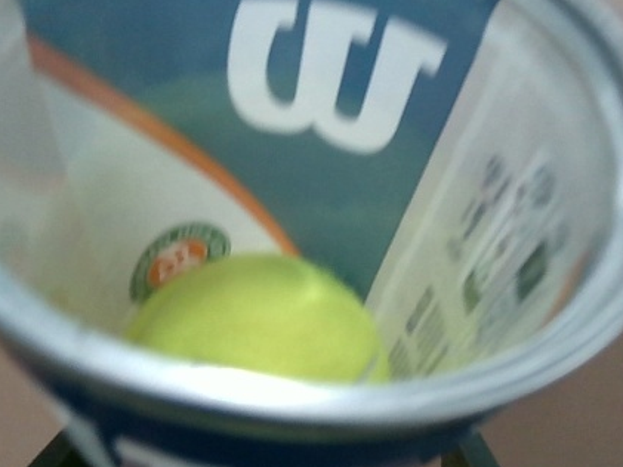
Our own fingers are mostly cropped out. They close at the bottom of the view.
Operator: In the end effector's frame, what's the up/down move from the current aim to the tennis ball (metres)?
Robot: 0.04 up
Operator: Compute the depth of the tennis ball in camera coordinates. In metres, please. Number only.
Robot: 0.14
